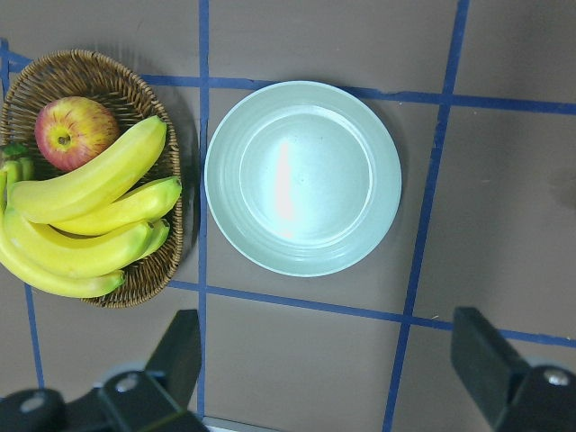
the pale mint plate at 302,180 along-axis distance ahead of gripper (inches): 11
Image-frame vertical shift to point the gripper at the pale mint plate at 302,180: up
